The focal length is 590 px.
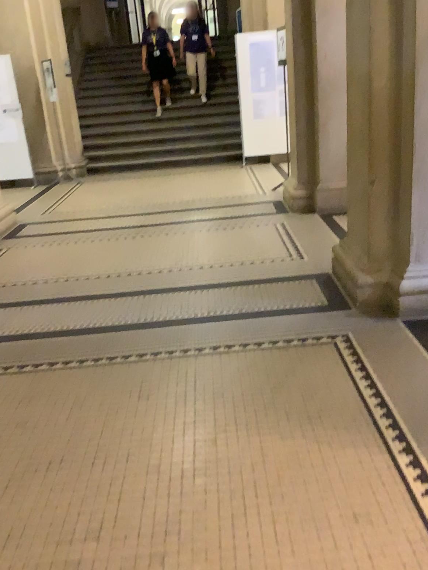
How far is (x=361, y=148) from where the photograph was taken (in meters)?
3.53

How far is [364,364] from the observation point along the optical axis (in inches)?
111

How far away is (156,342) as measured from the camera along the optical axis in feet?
10.7

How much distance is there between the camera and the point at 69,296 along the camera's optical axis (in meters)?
4.11

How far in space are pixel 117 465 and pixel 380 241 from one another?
2.03 meters

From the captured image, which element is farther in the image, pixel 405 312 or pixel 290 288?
pixel 290 288

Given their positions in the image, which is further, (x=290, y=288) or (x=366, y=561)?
(x=290, y=288)

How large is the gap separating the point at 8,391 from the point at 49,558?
1.21 metres

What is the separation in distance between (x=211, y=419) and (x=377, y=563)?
97 cm

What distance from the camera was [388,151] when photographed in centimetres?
327

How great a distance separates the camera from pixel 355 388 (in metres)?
2.62

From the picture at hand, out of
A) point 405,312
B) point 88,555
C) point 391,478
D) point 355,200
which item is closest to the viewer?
point 88,555

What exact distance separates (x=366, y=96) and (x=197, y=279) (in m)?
1.69

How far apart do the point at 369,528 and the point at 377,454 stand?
14.8 inches

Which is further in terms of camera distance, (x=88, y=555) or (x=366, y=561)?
(x=88, y=555)

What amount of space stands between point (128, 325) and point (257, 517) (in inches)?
70.4

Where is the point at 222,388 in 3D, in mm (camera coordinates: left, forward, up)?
(-38, 2746, -487)

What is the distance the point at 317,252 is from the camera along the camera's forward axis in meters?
4.63

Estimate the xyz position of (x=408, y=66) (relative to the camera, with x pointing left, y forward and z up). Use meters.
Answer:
(-1.02, 3.05, 1.15)

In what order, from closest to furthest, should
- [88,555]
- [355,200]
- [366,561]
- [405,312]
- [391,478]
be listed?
[366,561] < [88,555] < [391,478] < [405,312] < [355,200]

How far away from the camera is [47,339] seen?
3.44 m

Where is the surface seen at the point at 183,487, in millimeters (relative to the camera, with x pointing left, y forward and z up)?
(108, 2108, -726)

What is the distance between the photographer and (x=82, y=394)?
2821 mm
